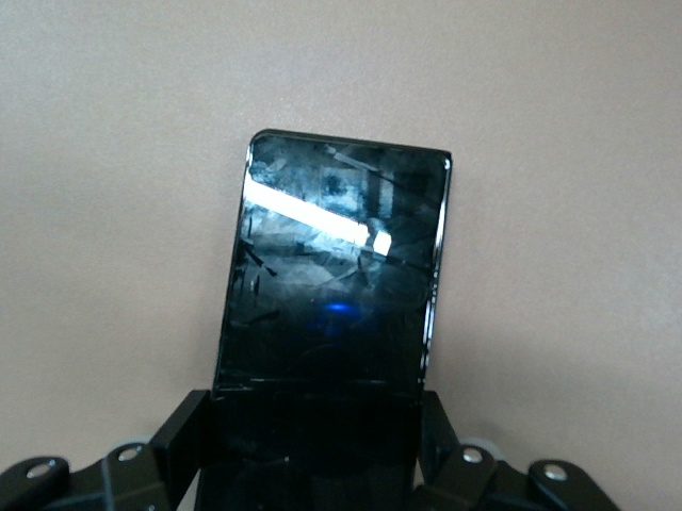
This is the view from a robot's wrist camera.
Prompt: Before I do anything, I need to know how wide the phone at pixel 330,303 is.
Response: 70 millimetres

